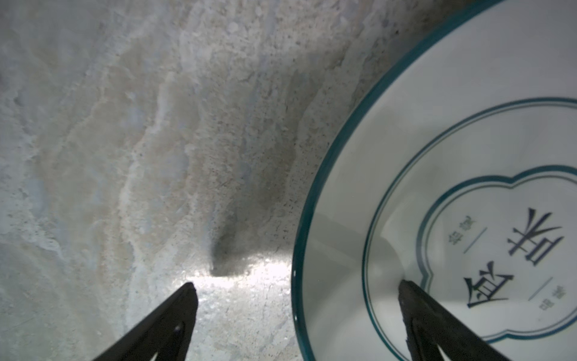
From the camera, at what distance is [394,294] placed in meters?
0.09

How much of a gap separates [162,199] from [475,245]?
147mm

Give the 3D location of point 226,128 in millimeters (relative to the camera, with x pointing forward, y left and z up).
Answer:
(90, 31, 20)

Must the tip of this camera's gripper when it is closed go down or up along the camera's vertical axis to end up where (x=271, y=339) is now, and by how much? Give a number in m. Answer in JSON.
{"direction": "down", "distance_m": 0.033}

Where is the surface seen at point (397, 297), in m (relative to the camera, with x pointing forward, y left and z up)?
(0.095, -0.047, -0.053)

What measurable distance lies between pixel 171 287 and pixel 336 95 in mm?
122

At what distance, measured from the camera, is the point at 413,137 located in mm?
78

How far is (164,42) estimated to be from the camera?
0.278 ft

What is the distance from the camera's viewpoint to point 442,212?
0.295 feet

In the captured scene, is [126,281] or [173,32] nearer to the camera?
[173,32]

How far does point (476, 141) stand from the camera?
82 mm

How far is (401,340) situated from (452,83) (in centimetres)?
8.7

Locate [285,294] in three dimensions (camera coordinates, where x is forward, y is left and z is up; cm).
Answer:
(10.5, 0.6, -5.7)

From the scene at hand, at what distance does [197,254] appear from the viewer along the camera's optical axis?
0.337ft

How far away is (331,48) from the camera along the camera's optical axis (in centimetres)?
8.3

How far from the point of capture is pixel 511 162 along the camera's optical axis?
8.3 centimetres

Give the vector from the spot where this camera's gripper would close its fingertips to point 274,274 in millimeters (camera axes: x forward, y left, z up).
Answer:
(9, 10, 4)

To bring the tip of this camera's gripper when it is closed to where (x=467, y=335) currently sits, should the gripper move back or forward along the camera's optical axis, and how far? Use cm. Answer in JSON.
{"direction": "back", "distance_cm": 3.7}

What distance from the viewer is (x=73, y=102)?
0.298 ft

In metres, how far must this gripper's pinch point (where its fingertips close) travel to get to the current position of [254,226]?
0.03

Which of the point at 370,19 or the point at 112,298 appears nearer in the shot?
the point at 370,19

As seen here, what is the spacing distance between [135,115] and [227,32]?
0.05 m

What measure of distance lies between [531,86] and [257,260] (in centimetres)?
13.0

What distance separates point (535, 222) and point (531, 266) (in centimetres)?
2.1

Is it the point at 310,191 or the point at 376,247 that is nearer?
the point at 310,191
